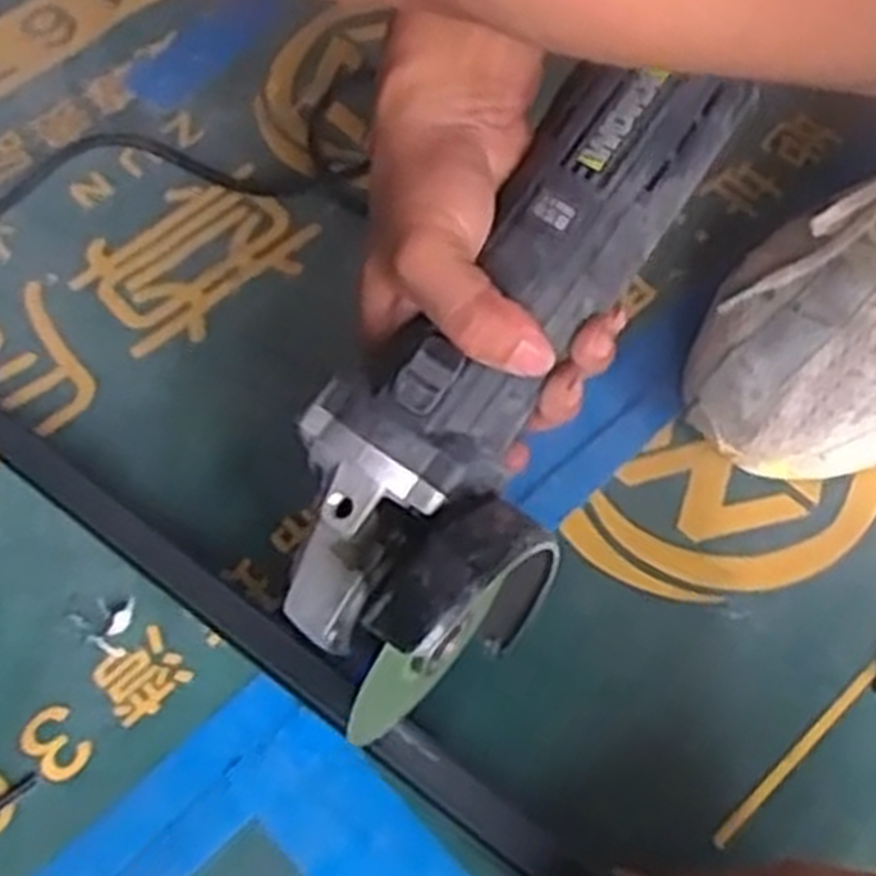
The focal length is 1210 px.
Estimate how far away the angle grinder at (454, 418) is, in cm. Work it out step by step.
Edges: (642, 71), (355, 744)
Real size: about 27.1 cm
Size in the image = sqrt((642 - 355)^2 + (744 - 71)^2) = 732 px
Distance = focal length * real size / size in the image = 1210 * 27.1 / 732 = 44.8 cm
